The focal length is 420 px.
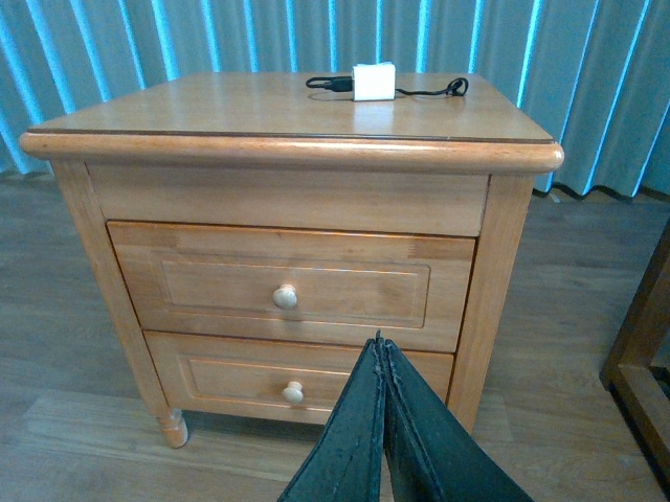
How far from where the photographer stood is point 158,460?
0.632 m

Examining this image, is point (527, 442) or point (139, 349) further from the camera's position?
point (527, 442)

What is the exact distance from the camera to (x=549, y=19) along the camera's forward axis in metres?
1.185

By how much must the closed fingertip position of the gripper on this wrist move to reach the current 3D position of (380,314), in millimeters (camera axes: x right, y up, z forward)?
(40, -40, 347)

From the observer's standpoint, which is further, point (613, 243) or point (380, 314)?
point (613, 243)

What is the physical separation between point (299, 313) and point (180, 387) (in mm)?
227

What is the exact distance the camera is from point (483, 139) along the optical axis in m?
0.339

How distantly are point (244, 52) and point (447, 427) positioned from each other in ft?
4.944

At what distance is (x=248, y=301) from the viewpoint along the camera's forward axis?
18.13 inches

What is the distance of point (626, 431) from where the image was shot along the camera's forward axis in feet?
2.189

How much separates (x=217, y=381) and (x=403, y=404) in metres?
0.514

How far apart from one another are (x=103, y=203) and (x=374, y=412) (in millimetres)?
430

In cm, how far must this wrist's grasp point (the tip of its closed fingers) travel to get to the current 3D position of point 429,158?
27.0

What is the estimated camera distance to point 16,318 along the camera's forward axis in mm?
921

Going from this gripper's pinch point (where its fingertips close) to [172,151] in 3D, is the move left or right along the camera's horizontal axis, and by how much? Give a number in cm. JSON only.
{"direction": "left", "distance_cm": 15.2}

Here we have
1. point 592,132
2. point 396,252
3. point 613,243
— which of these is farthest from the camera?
point 592,132

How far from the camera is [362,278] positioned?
0.425 meters

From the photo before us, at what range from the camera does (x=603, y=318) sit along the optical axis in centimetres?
89.8

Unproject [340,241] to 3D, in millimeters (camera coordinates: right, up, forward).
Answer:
(5, 15, 406)

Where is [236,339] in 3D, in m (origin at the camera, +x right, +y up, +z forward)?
(-0.118, -0.099, 0.495)

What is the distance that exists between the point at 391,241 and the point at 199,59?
4.217 feet

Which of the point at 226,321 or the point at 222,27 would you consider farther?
the point at 222,27

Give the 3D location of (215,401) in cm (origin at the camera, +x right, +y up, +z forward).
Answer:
(-16.4, -19.7, 56.5)

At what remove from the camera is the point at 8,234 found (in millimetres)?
1248

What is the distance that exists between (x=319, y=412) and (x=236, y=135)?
36.9 cm

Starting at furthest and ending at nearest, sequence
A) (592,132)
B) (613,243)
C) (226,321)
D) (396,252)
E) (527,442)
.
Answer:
1. (592,132)
2. (613,243)
3. (527,442)
4. (226,321)
5. (396,252)

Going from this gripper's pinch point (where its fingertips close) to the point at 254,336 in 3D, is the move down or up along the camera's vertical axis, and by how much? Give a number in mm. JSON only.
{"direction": "down", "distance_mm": 71}
